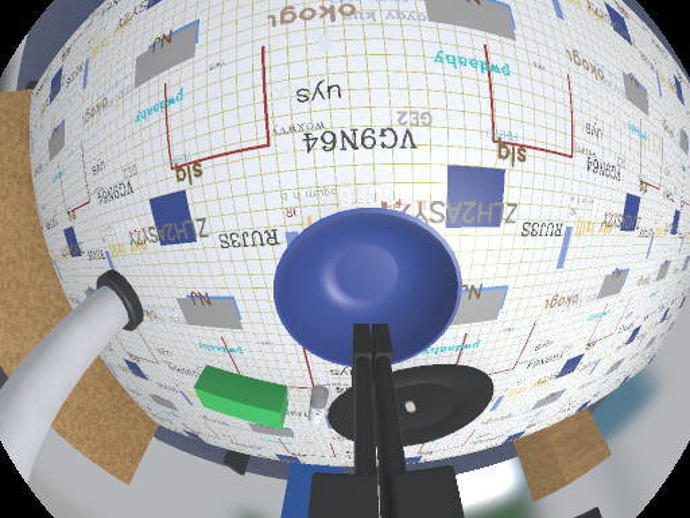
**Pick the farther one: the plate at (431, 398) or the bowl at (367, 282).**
I'd go with the plate.

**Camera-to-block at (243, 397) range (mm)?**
241mm, roughly.

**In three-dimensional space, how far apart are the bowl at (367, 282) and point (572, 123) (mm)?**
The distance is about 249mm.

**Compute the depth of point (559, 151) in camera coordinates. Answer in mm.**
Roughly 141mm.

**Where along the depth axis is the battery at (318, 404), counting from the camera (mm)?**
252mm or so.

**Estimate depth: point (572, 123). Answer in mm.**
127mm or so.

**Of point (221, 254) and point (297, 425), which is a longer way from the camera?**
Point (297, 425), I'd say.

